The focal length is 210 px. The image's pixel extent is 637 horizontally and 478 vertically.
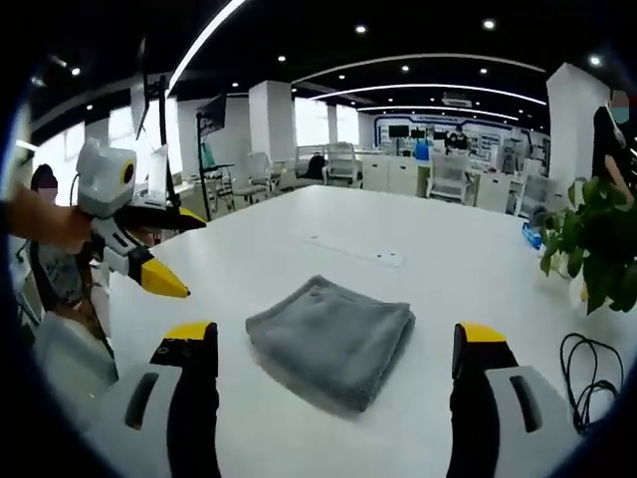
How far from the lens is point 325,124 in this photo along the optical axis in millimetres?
6007

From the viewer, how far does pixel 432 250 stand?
49.8 cm

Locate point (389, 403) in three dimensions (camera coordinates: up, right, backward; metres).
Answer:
(-0.201, 0.070, -0.179)

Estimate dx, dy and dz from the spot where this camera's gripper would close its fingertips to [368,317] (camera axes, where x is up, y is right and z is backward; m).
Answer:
(-0.063, 0.043, -0.147)

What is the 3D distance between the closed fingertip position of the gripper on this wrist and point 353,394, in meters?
0.125

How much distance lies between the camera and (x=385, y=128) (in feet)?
20.052

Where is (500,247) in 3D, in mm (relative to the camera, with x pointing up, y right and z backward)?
(-44, 504, -472)

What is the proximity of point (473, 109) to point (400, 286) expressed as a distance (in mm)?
7032

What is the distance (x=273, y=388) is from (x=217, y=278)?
0.305 meters

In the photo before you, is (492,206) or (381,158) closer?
(492,206)

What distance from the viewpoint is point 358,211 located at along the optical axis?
793 mm

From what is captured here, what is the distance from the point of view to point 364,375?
0.191 m

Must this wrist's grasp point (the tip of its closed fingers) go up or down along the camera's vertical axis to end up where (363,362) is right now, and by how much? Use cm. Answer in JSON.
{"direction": "down", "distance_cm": 9.4}

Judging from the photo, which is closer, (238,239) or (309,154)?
(238,239)

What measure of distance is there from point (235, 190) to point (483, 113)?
22.560 ft

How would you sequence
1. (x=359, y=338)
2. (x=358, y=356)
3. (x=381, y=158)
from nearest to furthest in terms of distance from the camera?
(x=358, y=356) < (x=359, y=338) < (x=381, y=158)

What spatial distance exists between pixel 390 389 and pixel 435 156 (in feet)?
8.538

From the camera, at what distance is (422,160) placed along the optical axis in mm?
2862

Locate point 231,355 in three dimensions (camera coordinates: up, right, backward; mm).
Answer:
(-181, -145, -249)

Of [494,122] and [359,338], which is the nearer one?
[359,338]

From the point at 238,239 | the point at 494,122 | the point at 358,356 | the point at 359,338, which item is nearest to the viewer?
the point at 358,356

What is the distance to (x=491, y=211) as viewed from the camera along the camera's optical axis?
741 millimetres

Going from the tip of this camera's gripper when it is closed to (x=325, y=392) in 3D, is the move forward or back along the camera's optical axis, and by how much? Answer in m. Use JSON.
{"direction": "forward", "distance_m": 0.061}

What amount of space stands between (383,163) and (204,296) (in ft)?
8.745

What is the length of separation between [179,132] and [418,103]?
21.816 ft

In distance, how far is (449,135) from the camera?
14.602ft

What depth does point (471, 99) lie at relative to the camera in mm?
4067
